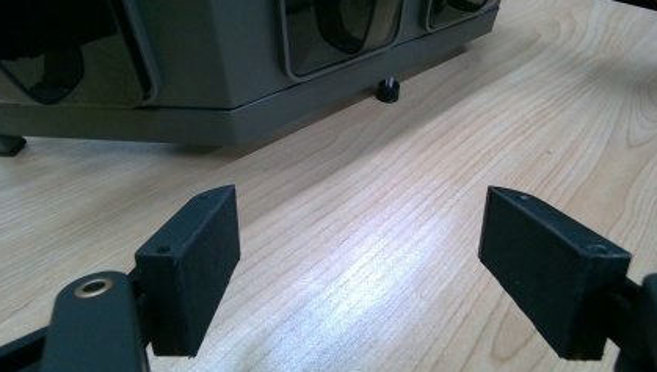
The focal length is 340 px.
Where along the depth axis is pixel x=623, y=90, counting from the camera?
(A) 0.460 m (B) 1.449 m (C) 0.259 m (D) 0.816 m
(C) 0.259 m
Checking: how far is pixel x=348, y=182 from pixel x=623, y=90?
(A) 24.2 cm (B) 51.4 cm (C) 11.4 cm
(A) 24.2 cm
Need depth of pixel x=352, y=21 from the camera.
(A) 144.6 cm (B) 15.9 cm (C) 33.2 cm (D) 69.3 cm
(B) 15.9 cm
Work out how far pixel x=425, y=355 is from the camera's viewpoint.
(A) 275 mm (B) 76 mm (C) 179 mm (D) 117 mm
(D) 117 mm
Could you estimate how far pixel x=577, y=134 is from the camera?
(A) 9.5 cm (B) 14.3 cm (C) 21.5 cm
(C) 21.5 cm
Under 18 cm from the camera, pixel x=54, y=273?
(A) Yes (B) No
(A) Yes
